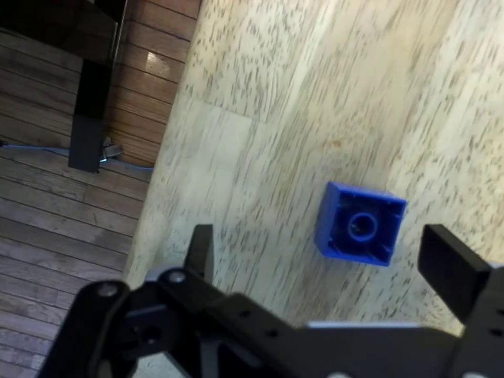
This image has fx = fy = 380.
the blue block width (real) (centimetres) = 3.6
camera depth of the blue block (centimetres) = 17.2
